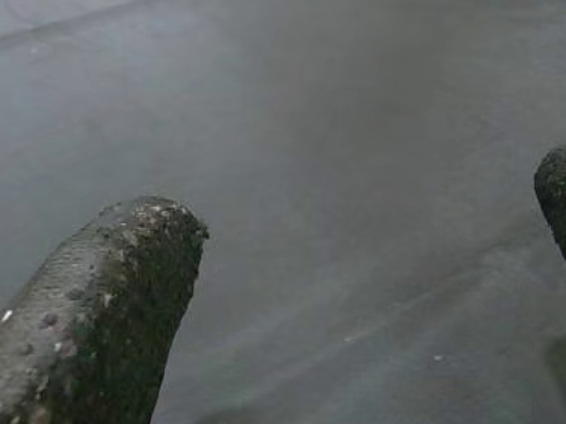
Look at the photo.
Q: Determine whether the surface at <26, 11> is positioned farther from the camera than the surface at <275, 402>.
A: Yes.
Q: Is the surface at <320, 215> more remote from the camera than the surface at <236, 85>?
A: No.
Q: I'm trying to tell which is farther from the camera, the surface at <157, 55> or the surface at <257, 299>. Tell me briefly.
A: The surface at <157, 55> is farther.
Q: What is the distance between the camera and the surface at <11, 380>, in cm? Tell me briefly.
A: Approximately 6.2 cm.
